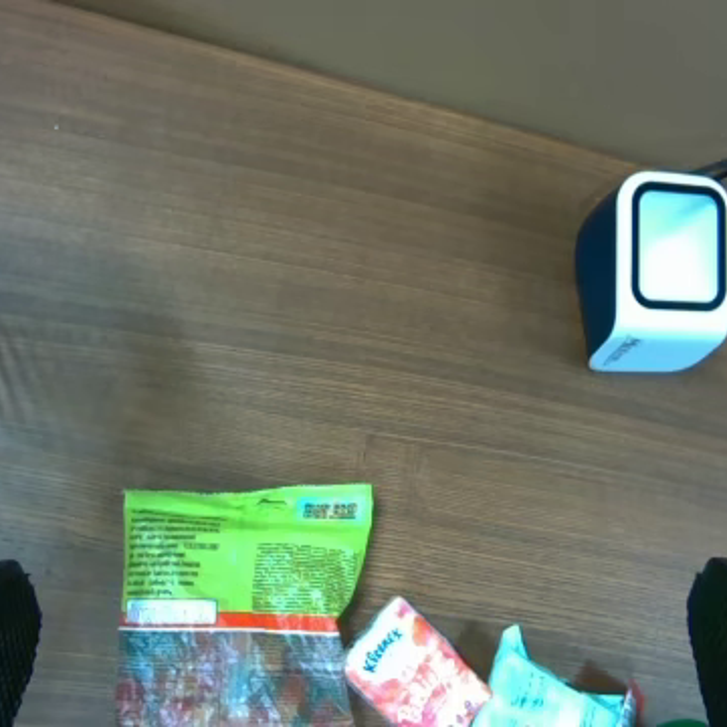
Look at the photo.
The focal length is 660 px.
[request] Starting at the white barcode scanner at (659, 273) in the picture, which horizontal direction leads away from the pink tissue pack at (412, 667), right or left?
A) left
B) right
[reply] B
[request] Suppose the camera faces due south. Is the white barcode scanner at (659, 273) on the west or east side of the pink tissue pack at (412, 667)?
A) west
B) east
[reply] A
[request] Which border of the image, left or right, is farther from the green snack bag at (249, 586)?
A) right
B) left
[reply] A
